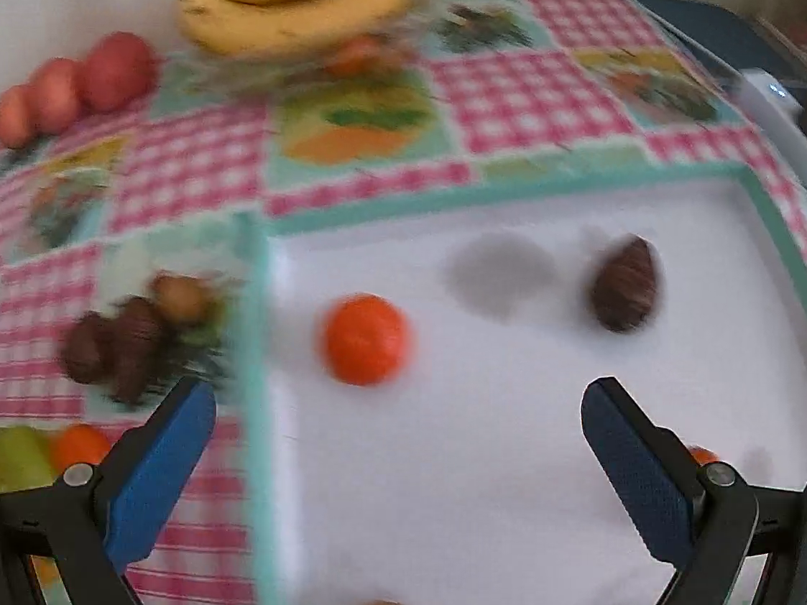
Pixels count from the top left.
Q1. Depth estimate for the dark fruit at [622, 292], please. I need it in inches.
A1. 6.9 inches

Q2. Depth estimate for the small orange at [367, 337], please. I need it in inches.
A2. 6.9 inches

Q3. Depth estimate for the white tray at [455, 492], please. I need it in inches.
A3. 6.5 inches

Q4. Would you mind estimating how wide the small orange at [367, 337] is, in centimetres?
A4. 3.7 centimetres

